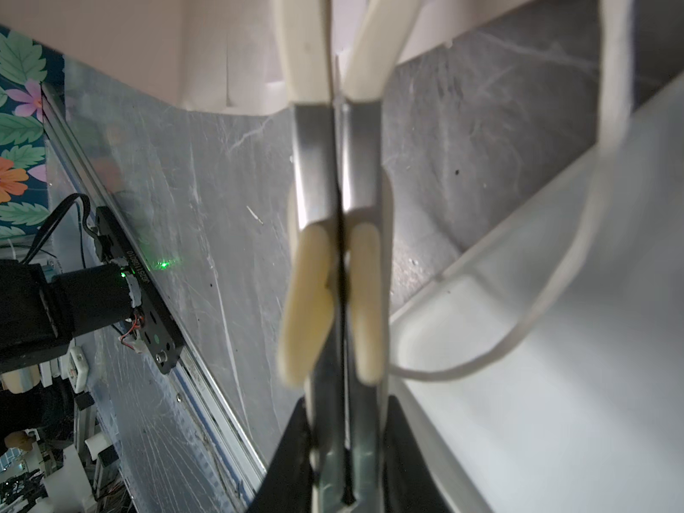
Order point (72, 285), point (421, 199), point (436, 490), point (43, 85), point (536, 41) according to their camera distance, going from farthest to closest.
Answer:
point (43, 85) → point (72, 285) → point (421, 199) → point (536, 41) → point (436, 490)

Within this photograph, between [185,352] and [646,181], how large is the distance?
36.5 centimetres

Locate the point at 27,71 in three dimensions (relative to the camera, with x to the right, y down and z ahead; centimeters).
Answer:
(-44.0, -24.2, 40.2)

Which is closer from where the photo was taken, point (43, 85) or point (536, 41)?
point (536, 41)

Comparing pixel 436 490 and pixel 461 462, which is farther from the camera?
pixel 461 462

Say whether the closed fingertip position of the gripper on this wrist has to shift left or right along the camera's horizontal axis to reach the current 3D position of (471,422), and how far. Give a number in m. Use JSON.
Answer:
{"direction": "right", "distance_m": 0.059}

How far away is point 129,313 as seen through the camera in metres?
0.33

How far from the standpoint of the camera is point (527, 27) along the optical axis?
93mm

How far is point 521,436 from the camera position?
122 millimetres

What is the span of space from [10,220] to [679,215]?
0.82 meters

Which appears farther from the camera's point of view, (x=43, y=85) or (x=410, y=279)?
(x=43, y=85)

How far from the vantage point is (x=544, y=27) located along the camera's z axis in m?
0.09

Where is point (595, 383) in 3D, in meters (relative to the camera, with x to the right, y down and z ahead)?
(0.090, 0.042, 0.102)

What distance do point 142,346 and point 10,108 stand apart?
1.269 ft

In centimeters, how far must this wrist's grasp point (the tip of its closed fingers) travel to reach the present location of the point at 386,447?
2.3

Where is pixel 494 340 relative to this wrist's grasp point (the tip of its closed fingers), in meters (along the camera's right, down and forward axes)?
(0.063, -0.015, 0.024)

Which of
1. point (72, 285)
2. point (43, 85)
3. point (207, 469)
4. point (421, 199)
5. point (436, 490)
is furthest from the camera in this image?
point (43, 85)

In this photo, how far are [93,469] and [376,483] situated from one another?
101.9 cm

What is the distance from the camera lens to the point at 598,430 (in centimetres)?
10.5

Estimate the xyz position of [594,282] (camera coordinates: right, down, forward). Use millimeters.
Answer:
(85, 8, 96)

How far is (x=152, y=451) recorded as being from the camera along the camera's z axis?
45.0 centimetres

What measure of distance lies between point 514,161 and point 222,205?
19.2 cm

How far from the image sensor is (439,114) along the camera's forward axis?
0.12m

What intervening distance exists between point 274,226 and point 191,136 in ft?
0.35

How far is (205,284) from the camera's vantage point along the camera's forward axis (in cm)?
26.0

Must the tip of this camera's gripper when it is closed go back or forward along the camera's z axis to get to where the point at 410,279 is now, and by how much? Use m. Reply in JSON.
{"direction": "forward", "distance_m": 0.044}

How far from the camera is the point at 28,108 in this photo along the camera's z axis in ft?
1.41
